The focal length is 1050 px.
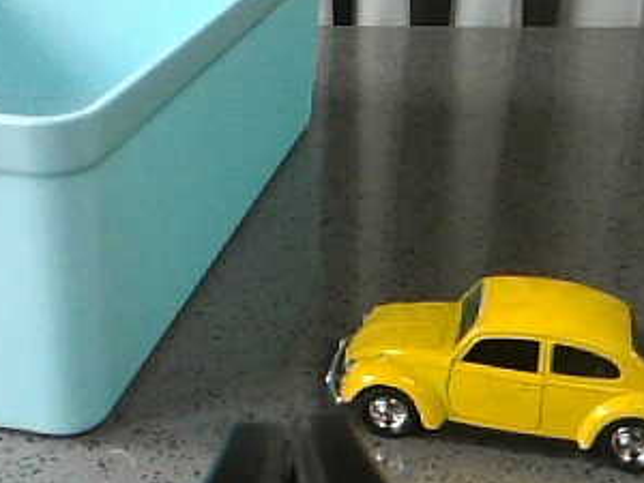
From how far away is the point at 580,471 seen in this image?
0.301m

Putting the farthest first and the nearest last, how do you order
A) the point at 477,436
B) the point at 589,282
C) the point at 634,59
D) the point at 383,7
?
1. the point at 383,7
2. the point at 634,59
3. the point at 589,282
4. the point at 477,436

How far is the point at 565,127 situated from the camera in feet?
1.828

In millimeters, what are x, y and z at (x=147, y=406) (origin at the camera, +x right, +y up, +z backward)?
(-54, -51, -327)

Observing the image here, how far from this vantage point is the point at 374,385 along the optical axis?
30.6 centimetres

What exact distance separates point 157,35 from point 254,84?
0.163 m

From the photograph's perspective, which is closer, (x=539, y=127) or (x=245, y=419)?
(x=245, y=419)

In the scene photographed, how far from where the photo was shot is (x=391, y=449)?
0.311 metres

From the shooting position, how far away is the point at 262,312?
14.97 inches

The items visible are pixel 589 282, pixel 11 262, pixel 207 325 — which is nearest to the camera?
pixel 11 262

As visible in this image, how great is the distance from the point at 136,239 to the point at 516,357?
4.59 inches

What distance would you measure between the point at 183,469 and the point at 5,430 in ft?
0.190

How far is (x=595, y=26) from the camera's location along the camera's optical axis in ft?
2.425

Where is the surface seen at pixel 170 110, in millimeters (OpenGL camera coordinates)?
(-47, 41, -328)

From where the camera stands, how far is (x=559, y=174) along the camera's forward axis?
19.53 inches

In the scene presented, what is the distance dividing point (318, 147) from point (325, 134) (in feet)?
0.060

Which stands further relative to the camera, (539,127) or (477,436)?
(539,127)

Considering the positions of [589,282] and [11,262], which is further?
[589,282]

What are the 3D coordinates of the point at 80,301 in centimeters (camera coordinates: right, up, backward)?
(-6.7, -1.7, -29.0)

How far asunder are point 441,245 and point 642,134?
17.4 cm

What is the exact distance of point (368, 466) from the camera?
0.325ft

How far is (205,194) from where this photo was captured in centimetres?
38.3

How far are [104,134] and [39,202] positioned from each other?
0.025 meters
